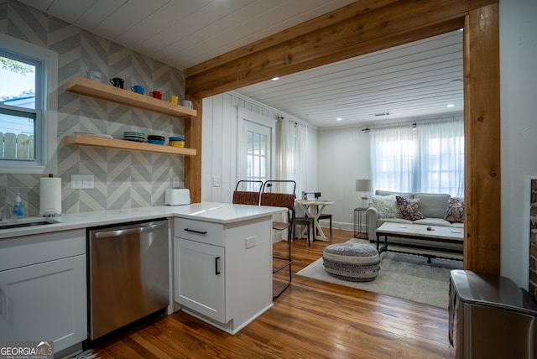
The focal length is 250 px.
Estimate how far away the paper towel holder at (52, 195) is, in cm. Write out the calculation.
Opposite edges: (50, 174), (50, 216)
Real size: about 32.1 cm
Size in pixels = 216 - 174 = 42 px
Depth = focal length * real size / size in pixels = 250 * 32.1 / 42 = 191.1 cm
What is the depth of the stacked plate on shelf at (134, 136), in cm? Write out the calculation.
Opposite edges: (123, 135), (145, 137)
Real size: about 21.5 cm
Size in pixels = sqrt((145 - 123)^2 + (137 - 135)^2) = 22 px
Depth = focal length * real size / size in pixels = 250 * 21.5 / 22 = 244.3 cm
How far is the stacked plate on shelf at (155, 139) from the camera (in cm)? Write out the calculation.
Opposite edges: (147, 138), (165, 140)
Real size: about 18.9 cm
Size in pixels = sqrt((165 - 147)^2 + (140 - 138)^2) = 18 px
Depth = focal length * real size / size in pixels = 250 * 18.9 / 18 = 262.5 cm
